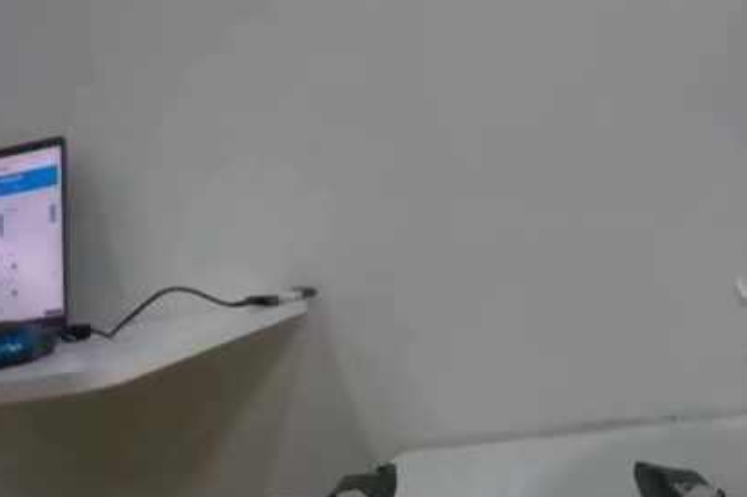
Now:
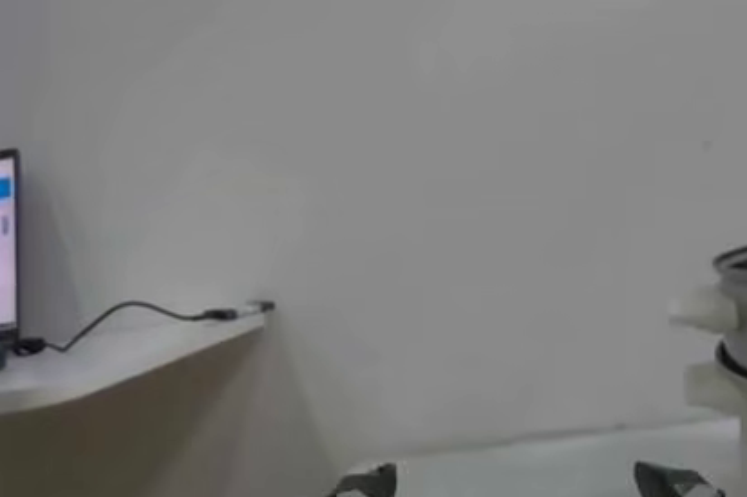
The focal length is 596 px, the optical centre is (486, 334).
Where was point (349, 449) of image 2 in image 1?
[390, 439]
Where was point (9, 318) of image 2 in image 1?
[57, 305]
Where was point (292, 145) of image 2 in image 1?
[333, 128]
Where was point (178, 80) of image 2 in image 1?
[219, 63]
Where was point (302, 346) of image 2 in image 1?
[344, 333]
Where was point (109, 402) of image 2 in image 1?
[153, 389]
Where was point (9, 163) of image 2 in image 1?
[57, 151]
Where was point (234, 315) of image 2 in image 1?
[276, 301]
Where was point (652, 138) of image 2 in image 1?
[708, 113]
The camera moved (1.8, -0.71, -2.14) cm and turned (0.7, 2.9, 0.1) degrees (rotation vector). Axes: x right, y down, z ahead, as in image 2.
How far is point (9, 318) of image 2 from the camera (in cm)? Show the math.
In image 1: (57, 305)
Lens distortion: small
Corrected for the turn = (57, 305) rotated by (-0.7, -2.9, -0.1) degrees = (10, 312)
Shift in y = 312 - 318 = -6 px, too small to triangulate
Depth by eye ≈ 71.8 cm
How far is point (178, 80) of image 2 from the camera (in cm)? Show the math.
In image 1: (219, 63)
Lens distortion: small
Corrected for the turn = (219, 63) rotated by (-0.7, -2.9, -0.1) degrees = (183, 66)
Shift in y = 66 - 80 = -14 px
Pixels from centre = 66 - 334 = -268 px
Depth = (focal length · move down - pixels from centre · move ahead) / shift = (596 · (-0.71) - (-268) · (-2.14)) / (-14) = (-423.16 - 573.52) / (-14) = -996.68 / (-14) = 71.2 cm
